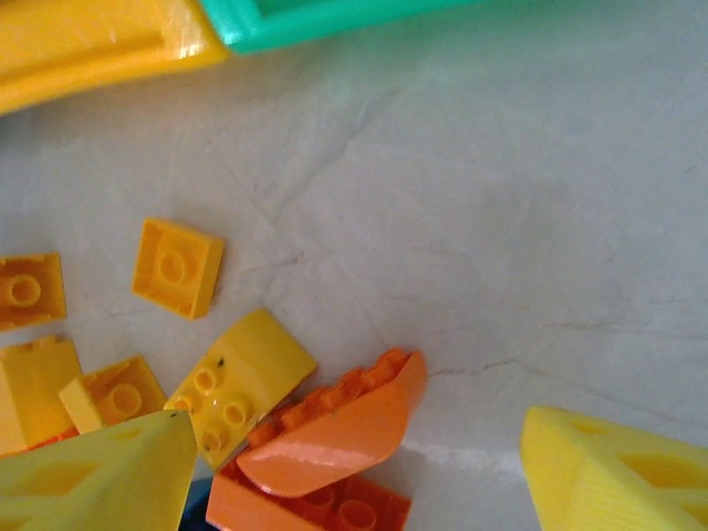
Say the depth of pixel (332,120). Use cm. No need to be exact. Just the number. 15
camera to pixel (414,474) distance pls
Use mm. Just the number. 154
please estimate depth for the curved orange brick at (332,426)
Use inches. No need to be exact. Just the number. 5
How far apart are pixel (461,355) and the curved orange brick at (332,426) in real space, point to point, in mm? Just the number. 48
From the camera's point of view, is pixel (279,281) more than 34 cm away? No
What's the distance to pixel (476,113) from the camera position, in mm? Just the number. 134
